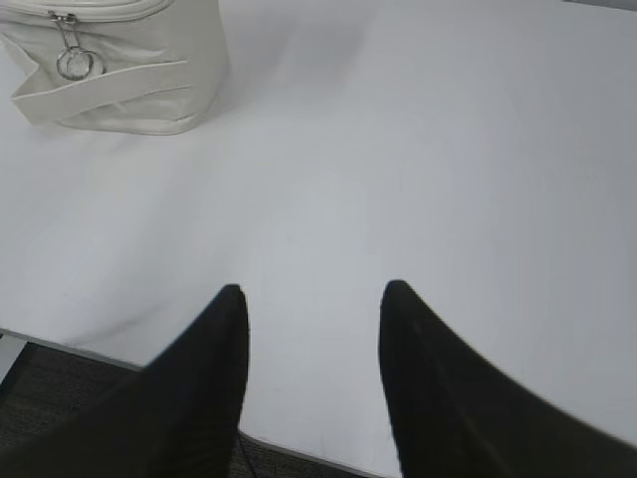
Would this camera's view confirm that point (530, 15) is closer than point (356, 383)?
No

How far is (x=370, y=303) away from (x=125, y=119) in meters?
0.284

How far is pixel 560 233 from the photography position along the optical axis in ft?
1.255

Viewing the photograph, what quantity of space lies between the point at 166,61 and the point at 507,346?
0.335 metres

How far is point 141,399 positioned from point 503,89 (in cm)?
48.9

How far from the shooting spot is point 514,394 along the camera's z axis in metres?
0.073

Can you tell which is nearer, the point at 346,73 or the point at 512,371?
the point at 512,371

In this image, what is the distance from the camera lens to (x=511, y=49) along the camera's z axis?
1.719 ft

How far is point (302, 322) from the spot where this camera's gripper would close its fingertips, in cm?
23.6

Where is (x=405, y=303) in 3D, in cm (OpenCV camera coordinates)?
(1.8, 1.7, 10.4)

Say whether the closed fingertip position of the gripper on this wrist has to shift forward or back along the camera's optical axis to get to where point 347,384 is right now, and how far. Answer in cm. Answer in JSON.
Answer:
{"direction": "forward", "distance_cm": 20.2}

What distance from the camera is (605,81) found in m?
0.485

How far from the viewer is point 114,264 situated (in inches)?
15.35

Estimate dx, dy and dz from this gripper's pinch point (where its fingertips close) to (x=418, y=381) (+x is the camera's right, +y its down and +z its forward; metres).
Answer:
(0.018, 0.003, -0.035)

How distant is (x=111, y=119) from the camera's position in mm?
458

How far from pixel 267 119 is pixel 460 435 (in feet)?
1.452

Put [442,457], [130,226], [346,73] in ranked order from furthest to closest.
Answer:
[346,73] > [130,226] > [442,457]

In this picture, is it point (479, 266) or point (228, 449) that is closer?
point (228, 449)

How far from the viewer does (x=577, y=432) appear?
0.206 ft

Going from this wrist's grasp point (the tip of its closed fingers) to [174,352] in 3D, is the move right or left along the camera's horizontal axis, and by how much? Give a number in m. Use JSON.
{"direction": "left", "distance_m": 0.025}

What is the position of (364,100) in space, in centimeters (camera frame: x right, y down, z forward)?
(4.4, -12.1, 48.9)

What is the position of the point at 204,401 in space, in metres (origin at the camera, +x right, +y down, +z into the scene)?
(-0.019, 0.029, 0.079)

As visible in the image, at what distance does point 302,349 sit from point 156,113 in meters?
0.256

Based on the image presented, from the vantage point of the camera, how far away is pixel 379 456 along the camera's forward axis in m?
0.297

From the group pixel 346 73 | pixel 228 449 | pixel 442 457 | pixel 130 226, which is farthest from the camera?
pixel 346 73

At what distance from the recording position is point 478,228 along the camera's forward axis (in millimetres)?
390

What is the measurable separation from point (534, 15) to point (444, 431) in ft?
1.962
